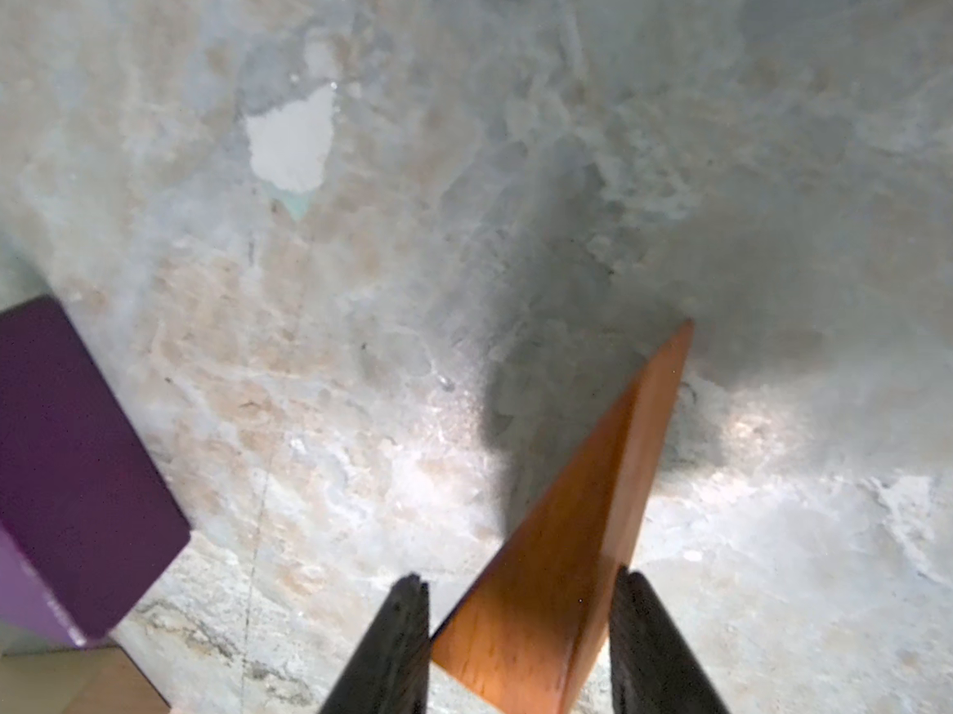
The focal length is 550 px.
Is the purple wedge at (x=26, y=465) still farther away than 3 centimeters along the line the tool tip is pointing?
No.
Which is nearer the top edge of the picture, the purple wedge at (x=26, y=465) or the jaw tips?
The purple wedge at (x=26, y=465).
